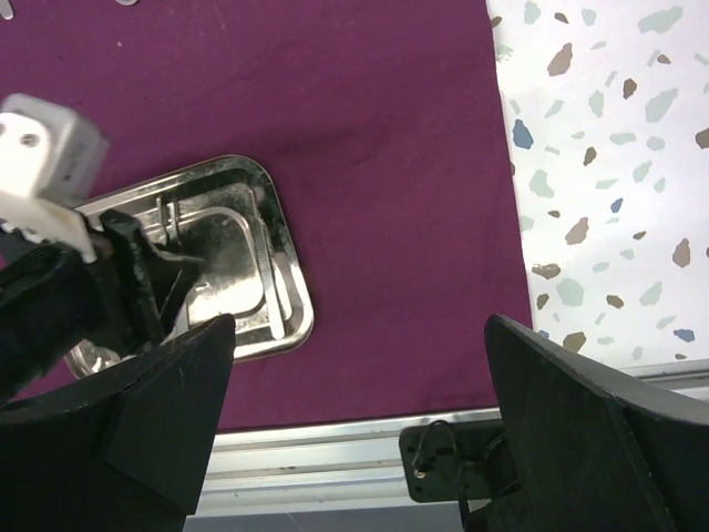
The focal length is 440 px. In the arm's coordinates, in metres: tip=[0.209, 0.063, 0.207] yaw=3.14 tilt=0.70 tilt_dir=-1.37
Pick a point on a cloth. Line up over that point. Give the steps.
Cloth: at (362, 100)
Spot straight below the gripper: (404, 247)
Error right in the image: about -0.031 m
Error up in the image: about 0.108 m
Image right, in the arm's axes = (cos(yaw), sin(yaw)) = (cos(3.14), sin(3.14)) = (-1.000, 0.002)
Image up, in the arm's axes = (-sin(yaw), cos(yaw)) = (-0.002, -1.000)
Move = error right * image right + error up * image up = -0.031 * (-1.000, 0.002) + 0.108 * (-0.002, -1.000) = (0.031, -0.108) m
Target = tip + move = (0.209, 0.063) + (0.031, -0.108) = (0.240, -0.045) m
Distance to move = sqrt(0.031^2 + (-0.108)^2) = 0.112 m
Lined up already (within 0.02 m)? 0.112 >= 0.02, so no
